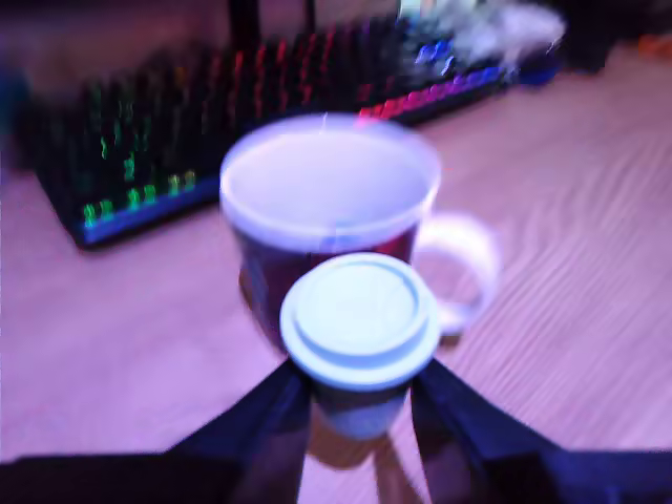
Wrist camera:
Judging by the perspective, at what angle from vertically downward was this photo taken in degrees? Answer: 48
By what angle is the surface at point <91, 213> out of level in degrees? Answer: 44
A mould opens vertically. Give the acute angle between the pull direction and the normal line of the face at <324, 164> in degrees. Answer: 86
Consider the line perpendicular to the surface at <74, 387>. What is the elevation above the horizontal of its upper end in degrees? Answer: 90
